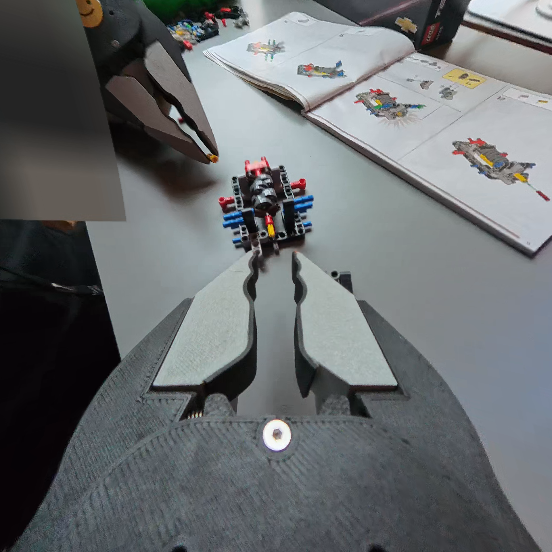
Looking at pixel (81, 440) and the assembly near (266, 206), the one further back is the assembly near (266, 206).
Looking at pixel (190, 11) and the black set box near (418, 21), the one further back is pixel (190, 11).
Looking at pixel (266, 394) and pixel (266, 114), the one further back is pixel (266, 114).
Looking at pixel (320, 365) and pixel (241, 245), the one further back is pixel (241, 245).
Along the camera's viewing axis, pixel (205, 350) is 0.073 m out.
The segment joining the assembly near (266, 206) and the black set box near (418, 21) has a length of 0.350 m.
